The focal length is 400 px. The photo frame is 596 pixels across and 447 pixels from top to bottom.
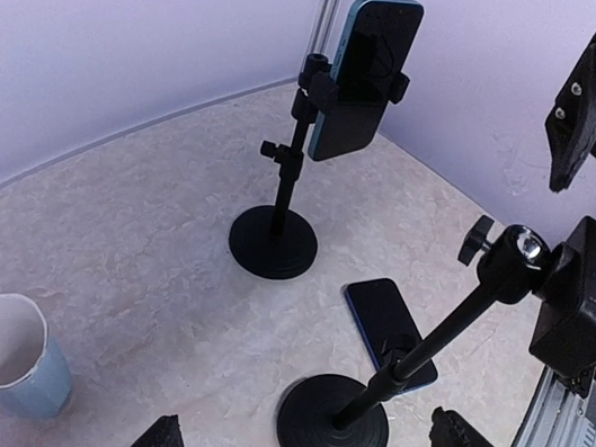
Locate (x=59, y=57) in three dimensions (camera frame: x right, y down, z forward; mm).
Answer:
(-331, -232, 453)

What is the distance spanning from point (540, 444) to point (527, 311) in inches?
8.45

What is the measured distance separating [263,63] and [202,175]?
347mm

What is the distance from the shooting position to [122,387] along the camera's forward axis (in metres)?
0.336

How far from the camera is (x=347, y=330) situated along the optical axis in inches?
17.45

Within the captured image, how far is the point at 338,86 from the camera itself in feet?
0.874

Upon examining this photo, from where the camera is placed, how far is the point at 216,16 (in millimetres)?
619

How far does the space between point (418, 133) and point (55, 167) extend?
2.248 ft

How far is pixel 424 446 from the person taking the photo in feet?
1.176

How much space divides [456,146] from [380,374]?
62.0 cm

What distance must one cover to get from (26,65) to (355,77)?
1.455ft

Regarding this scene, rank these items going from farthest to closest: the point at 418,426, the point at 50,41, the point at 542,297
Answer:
the point at 50,41 → the point at 418,426 → the point at 542,297

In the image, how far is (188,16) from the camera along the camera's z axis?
576 mm

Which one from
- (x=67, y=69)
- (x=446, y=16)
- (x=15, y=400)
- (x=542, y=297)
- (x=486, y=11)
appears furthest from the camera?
(x=446, y=16)

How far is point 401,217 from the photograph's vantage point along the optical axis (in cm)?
60.7

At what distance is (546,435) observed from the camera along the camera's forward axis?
1.265 ft

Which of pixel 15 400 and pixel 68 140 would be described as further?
pixel 68 140

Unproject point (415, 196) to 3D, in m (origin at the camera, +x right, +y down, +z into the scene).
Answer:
(0.198, -0.047, 0.655)

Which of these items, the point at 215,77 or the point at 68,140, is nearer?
the point at 68,140

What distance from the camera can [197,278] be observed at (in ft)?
1.463

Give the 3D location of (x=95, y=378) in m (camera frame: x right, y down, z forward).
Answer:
(-0.199, 0.150, 0.334)

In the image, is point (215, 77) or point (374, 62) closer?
point (374, 62)

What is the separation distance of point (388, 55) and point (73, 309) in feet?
1.285
